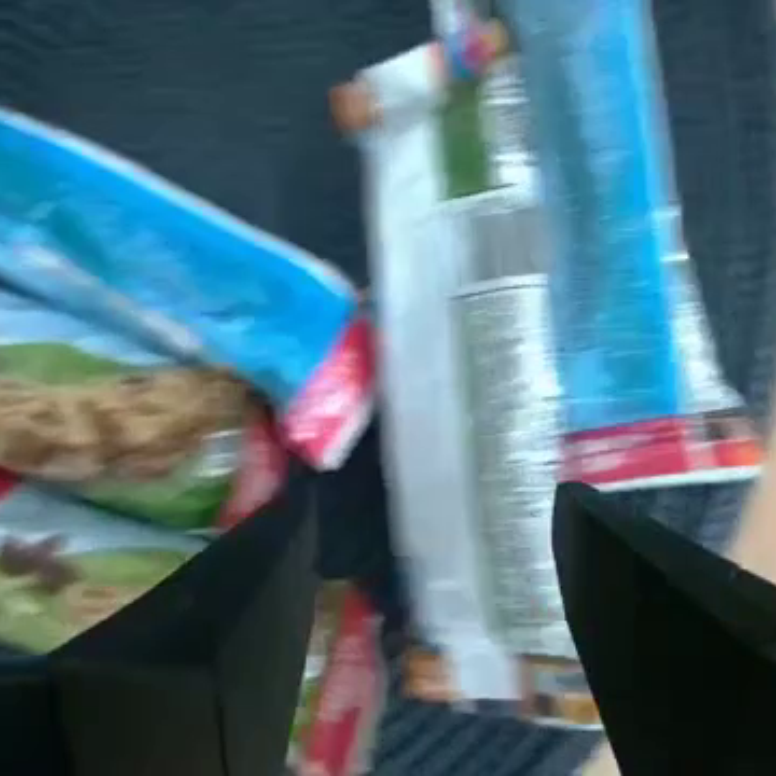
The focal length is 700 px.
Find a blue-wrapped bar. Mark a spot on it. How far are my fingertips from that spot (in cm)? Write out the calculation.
Where the fingertips would meet: pixel (436, 509), depth ≈ 10.9 cm
Blue-wrapped bar: pixel (100, 227), depth ≈ 13.6 cm
Forward = object depth − fingertip depth = 13.6 − 10.9 = 2.7 cm
Right of the fingertips ≈ -6.3 cm
Down from the fingertips ≈ -5.0 cm
Total distance = √(forward² + right² + down²) = √(2.7² + (-6.3)² + (-5.0)²) = 8.5 cm
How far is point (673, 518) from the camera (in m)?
0.144
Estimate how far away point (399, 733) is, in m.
0.145
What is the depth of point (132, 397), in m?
0.137
